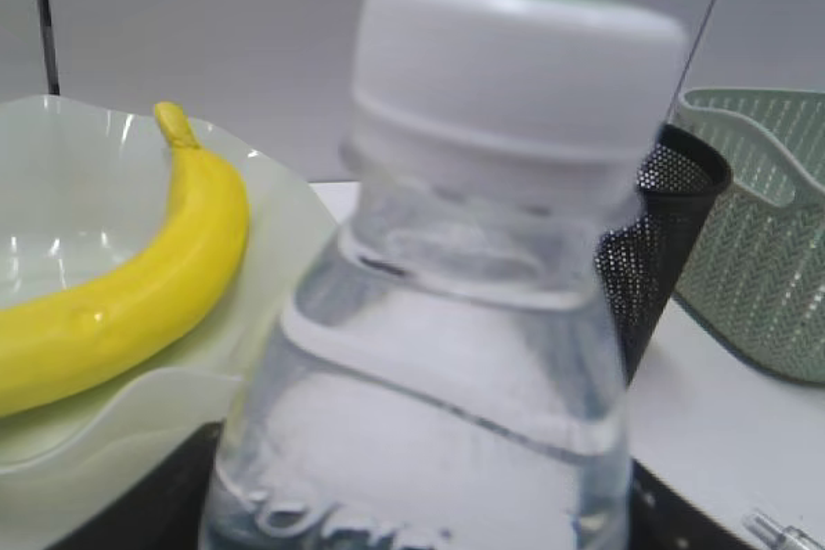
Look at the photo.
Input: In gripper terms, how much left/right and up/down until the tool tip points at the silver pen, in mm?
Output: right by 133 and down by 88
